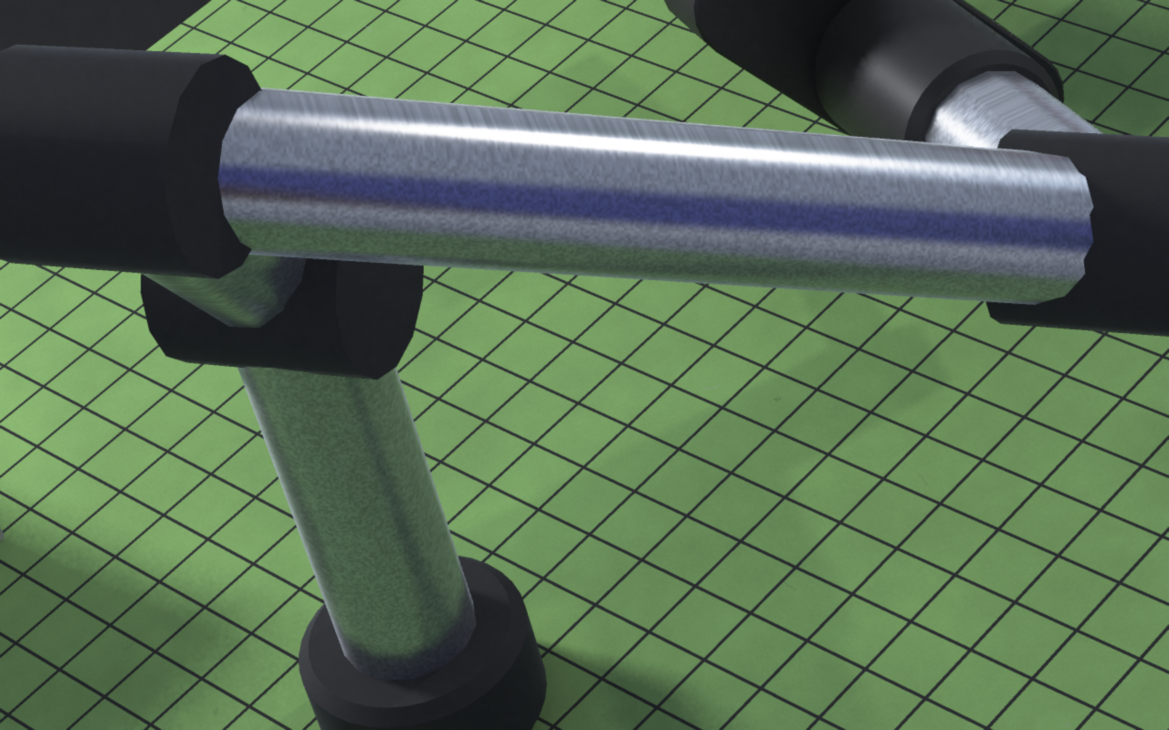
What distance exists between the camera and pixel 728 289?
105.5cm

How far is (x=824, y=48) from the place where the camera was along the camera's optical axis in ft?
3.062

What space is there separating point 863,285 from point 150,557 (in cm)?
30.9

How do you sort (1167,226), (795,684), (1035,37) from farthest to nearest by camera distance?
1. (1035,37)
2. (795,684)
3. (1167,226)

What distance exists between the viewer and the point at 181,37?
123.5 cm

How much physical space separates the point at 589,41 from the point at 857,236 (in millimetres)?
402

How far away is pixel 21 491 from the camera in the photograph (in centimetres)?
105.2

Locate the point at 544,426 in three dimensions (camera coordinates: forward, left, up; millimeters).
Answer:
(1023, 13, -20)

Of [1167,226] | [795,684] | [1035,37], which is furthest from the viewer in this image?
[1035,37]

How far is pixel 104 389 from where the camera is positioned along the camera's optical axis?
1.083 meters

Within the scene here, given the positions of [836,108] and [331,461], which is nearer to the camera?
[331,461]

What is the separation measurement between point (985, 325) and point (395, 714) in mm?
245

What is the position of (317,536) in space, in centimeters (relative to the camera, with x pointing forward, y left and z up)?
(87.0, 7.3, -4.7)

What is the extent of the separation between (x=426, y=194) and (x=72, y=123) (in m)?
0.085

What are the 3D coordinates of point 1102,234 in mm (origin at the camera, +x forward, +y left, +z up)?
(811, -132, 33)

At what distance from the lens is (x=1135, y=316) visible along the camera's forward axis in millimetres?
819

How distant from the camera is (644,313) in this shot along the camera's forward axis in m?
1.055

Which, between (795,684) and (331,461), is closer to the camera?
(331,461)

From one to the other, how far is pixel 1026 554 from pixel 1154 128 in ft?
0.661

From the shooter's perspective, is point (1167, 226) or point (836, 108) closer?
point (1167, 226)

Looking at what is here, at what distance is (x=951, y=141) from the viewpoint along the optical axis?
875 mm

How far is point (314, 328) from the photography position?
2.627 feet

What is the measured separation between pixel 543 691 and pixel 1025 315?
0.631ft
